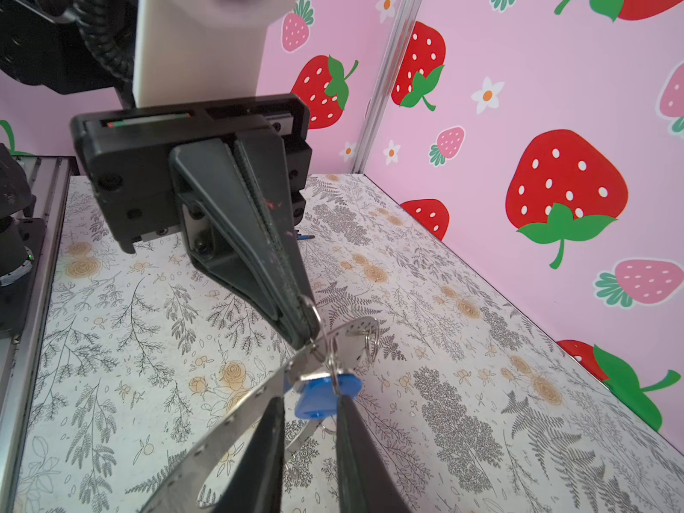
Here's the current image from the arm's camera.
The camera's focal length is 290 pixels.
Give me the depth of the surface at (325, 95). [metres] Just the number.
0.740

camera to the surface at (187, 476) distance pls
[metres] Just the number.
0.118

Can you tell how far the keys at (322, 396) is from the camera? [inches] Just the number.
4.3

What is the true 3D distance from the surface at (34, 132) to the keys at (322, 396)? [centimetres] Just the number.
72.5

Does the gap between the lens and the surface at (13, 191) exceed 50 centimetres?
No.

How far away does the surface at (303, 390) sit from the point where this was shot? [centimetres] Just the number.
10.6

